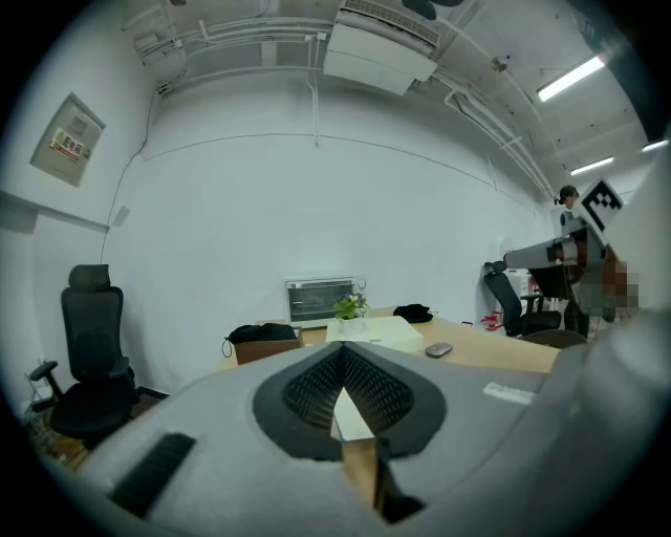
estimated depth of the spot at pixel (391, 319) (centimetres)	64
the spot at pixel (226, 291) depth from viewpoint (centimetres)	86
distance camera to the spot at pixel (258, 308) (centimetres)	90
